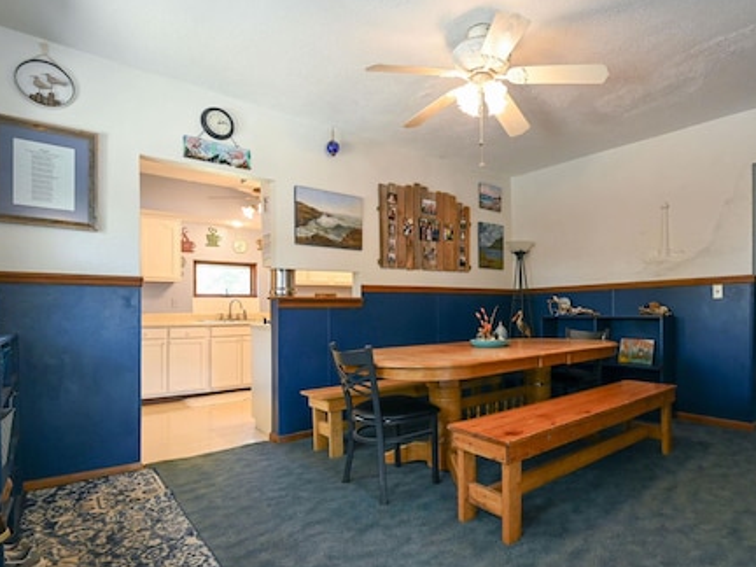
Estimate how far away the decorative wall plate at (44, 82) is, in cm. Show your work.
Endpoints: (13, 82), (75, 82)
Real span ≈ 37.7 cm
Span in the image = 75 - 13 = 62 px
Focal length ≈ 440 px
Depth = focal length · real span / span in the image = 440 · 37.7 / 62 = 267.5 cm
